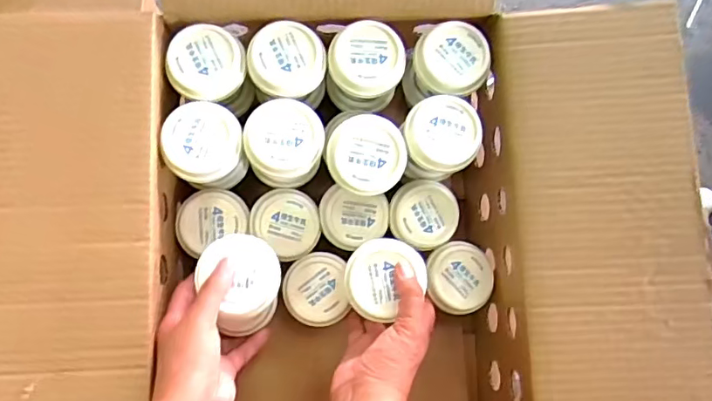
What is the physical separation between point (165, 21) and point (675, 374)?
53.2 cm

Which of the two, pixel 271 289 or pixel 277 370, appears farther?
pixel 277 370

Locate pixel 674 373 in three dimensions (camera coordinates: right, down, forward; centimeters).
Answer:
(26.1, 14.2, 45.3)

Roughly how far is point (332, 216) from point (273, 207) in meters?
0.058

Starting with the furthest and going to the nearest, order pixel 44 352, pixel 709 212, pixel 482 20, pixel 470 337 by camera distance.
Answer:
1. pixel 709 212
2. pixel 470 337
3. pixel 482 20
4. pixel 44 352

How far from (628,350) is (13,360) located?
49.6 centimetres

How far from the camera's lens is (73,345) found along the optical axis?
44.0 centimetres

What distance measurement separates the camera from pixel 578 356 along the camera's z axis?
1.505ft

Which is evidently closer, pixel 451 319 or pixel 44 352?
pixel 44 352

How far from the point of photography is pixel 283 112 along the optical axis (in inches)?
19.39

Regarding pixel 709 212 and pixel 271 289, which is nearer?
pixel 271 289

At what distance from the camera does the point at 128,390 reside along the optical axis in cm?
43.7

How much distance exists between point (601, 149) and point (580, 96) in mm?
50

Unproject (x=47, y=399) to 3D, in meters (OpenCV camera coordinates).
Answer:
(-0.244, 0.158, 0.437)

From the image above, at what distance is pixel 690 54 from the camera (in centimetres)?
134.1

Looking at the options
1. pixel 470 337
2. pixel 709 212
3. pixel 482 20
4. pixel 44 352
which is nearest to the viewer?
pixel 44 352

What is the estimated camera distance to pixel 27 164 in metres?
0.448

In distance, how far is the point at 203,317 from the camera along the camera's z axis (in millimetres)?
431

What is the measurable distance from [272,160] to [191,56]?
0.120 meters

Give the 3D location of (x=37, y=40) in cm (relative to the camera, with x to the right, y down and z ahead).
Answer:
(-26.5, -13.3, 46.1)

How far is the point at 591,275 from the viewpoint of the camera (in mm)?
468

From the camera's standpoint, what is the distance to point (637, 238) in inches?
18.38

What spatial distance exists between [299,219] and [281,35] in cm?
17.5
